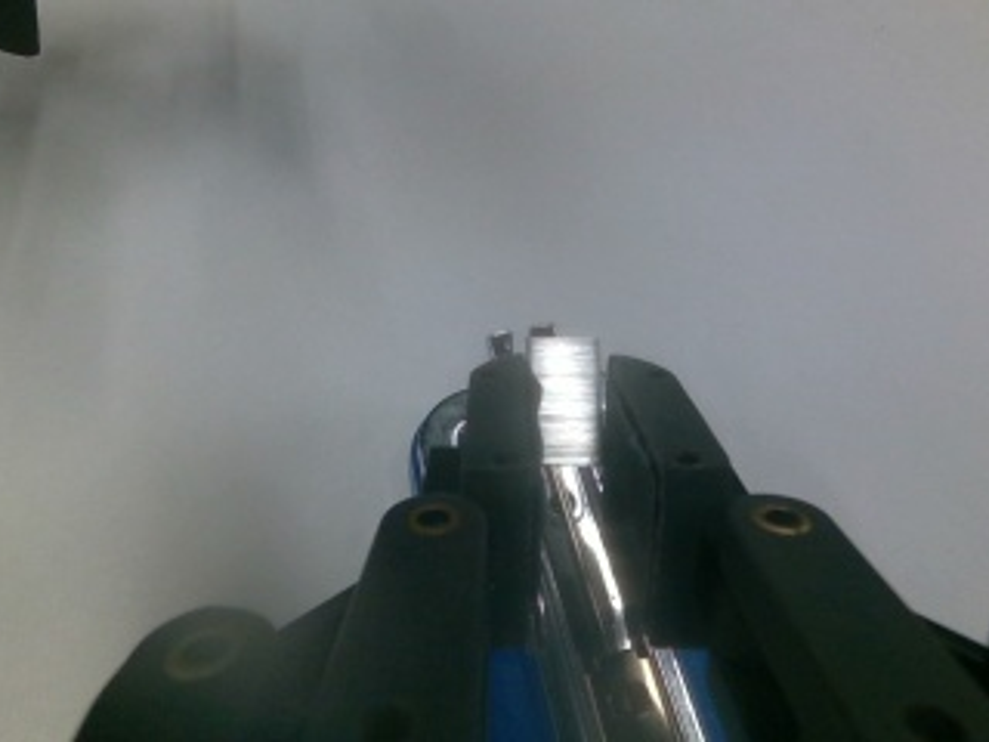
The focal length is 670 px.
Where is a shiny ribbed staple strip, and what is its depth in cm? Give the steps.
Pixel: (564, 357)
Endpoints: (564, 338), (564, 465)
Apparent size = 465 - 338 = 127 px
Real size ≈ 1.8 cm
Distance = focal length × real size / apparent size = 670 × 1.8 / 127 = 9.5 cm
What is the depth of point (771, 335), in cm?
18.7
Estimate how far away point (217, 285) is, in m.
0.207
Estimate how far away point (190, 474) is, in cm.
17.0
